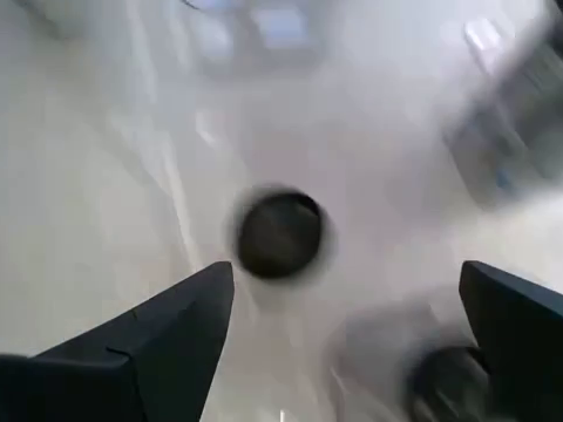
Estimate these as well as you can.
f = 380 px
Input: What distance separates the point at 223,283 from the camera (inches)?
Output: around 3.9 inches
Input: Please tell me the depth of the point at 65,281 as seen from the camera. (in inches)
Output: around 13.8 inches
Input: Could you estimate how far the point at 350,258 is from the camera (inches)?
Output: around 14.3 inches
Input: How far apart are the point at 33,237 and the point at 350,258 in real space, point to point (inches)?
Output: around 11.4 inches
